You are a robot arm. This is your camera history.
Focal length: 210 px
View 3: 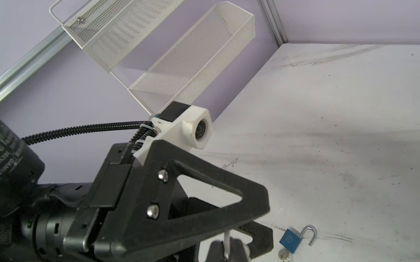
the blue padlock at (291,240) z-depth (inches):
12.8
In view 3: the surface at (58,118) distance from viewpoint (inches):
20.3
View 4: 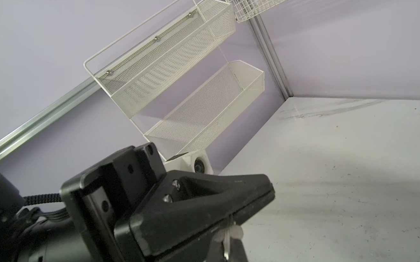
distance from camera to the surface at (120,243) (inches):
4.3
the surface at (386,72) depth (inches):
18.9
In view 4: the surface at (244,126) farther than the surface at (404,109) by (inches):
11.7
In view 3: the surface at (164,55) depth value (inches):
22.2
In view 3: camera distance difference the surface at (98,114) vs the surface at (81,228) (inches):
17.4
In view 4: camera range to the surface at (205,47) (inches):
19.8
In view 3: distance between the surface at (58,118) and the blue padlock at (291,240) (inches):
21.3
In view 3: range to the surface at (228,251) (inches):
3.3
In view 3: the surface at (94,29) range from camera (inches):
18.8
